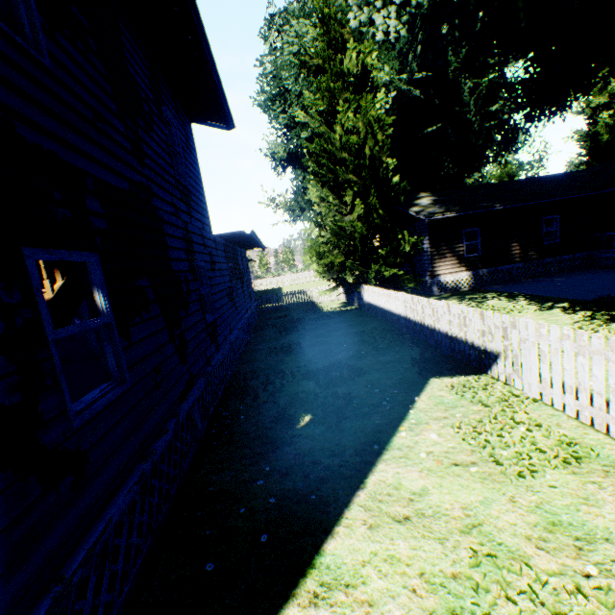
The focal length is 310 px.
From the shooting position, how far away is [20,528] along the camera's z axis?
209cm

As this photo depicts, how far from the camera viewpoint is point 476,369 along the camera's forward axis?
7188 millimetres

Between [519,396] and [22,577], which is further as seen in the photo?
[519,396]

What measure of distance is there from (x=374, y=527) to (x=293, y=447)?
207 cm

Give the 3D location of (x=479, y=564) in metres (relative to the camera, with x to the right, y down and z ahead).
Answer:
(1.64, 2.45, 2.93)

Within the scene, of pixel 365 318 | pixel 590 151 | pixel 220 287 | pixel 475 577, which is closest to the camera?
pixel 475 577

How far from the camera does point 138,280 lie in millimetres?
4414

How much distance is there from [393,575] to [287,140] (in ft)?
168

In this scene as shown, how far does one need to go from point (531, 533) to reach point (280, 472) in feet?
10.4

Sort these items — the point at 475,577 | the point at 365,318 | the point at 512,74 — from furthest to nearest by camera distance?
the point at 512,74, the point at 365,318, the point at 475,577

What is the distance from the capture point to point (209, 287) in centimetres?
844

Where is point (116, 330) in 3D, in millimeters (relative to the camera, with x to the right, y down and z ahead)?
(-2243, 265, 3615)

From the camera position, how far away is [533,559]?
9.57 ft

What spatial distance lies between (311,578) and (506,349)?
525 cm

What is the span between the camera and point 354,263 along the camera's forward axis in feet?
55.4

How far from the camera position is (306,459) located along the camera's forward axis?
494 centimetres

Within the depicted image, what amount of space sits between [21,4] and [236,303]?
1012 centimetres

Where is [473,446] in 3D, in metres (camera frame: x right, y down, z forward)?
(2.50, 2.09, 4.63)

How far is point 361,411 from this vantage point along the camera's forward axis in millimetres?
6168

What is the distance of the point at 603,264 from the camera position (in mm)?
18172

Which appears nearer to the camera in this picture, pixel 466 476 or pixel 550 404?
pixel 466 476

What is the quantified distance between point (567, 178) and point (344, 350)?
22373mm

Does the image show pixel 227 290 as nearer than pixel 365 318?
Yes
